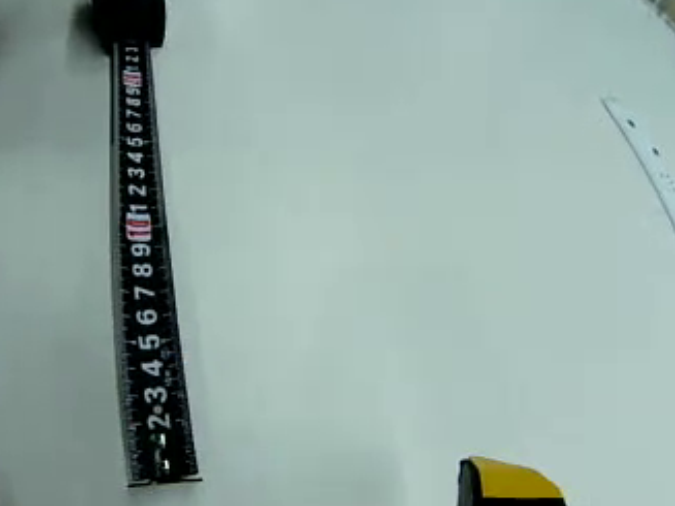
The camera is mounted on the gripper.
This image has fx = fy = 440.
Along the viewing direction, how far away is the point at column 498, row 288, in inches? Looking through the camera, the point at column 498, row 288 is about 8.0 in away.
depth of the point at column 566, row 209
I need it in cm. The point at column 566, row 209 appears at a camera distance of 23.7 cm.
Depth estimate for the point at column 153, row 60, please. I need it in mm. From the viewpoint of this photo, the point at column 153, row 60 is 218 mm away.
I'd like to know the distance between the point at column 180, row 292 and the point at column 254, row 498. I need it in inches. The distance of the point at column 180, row 292 from the point at column 254, row 498 is about 3.4 in.
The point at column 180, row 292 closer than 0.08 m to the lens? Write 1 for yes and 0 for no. 0
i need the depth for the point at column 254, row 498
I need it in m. The camera is separated from the point at column 254, row 498 by 0.141 m.
